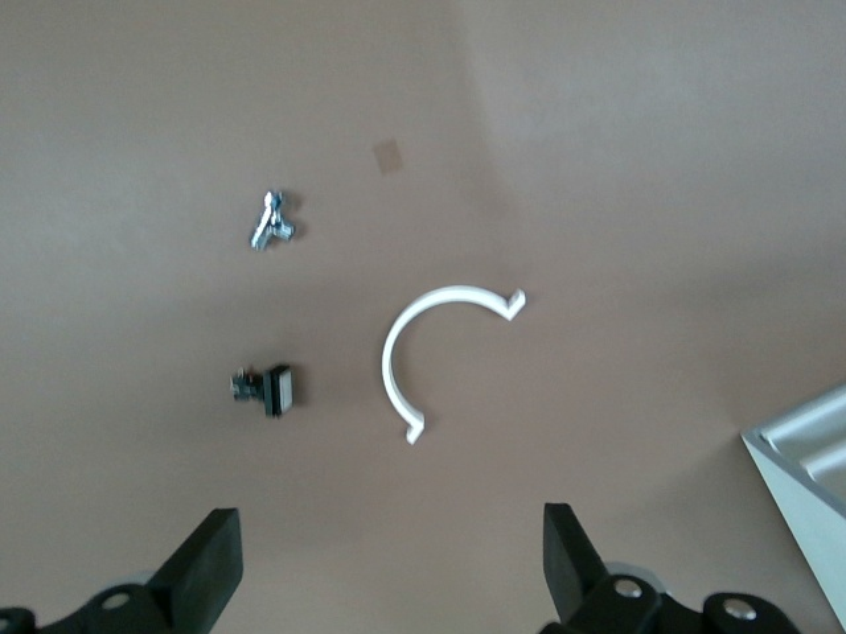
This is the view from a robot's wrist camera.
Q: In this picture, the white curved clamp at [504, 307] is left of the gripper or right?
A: right
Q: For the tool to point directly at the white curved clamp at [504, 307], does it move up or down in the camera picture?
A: up
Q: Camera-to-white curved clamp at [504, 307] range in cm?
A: 52.0
